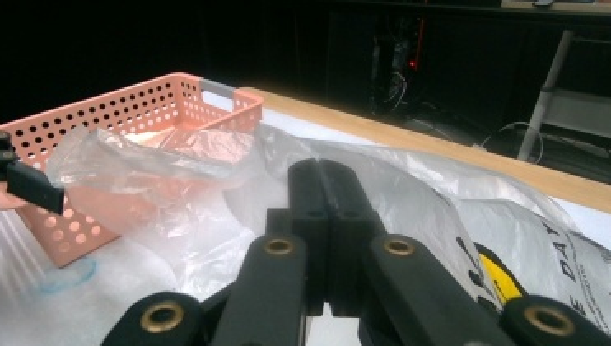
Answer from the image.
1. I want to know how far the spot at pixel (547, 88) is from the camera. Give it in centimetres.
141.1 cm.
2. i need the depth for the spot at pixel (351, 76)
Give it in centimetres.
167.9 cm.
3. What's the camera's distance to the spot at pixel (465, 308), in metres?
0.055 m.
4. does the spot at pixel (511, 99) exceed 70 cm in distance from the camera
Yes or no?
Yes.
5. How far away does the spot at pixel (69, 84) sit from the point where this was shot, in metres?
0.849 m.
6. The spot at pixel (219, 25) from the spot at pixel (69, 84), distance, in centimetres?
52.4 cm.
